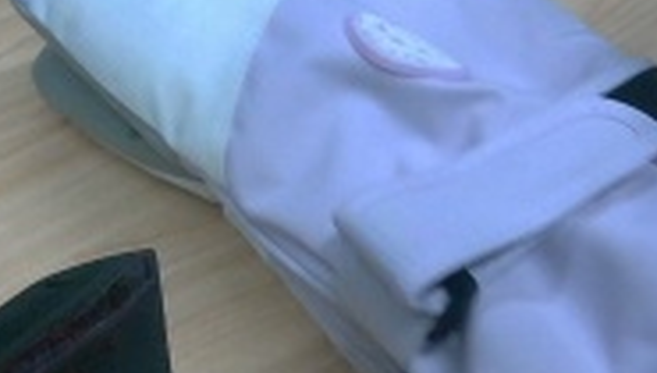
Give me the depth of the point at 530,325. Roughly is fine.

14 centimeters

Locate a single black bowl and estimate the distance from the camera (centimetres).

Not in this picture

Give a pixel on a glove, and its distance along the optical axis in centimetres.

470,165, 15 centimeters

